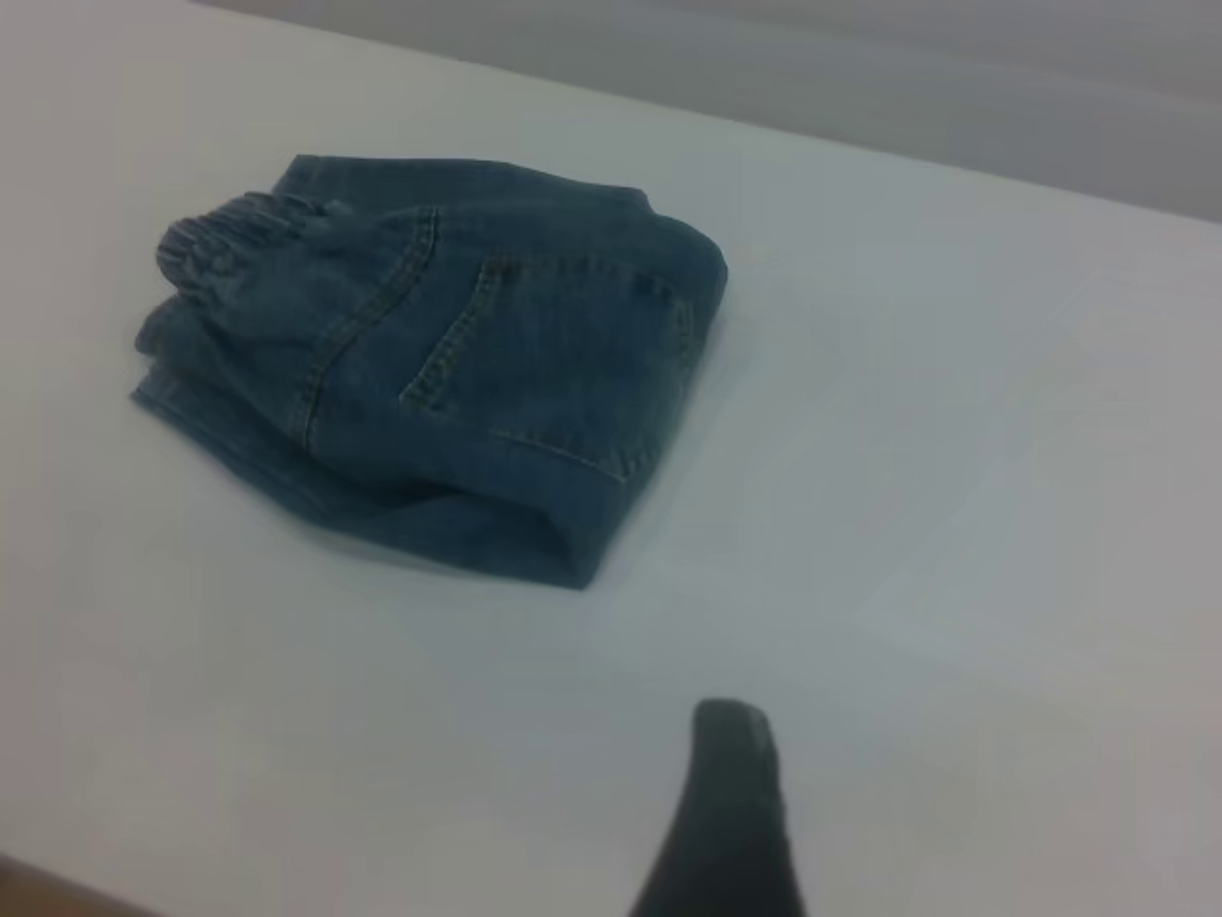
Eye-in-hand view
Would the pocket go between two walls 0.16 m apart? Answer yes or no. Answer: Yes
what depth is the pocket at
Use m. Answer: 0.542 m
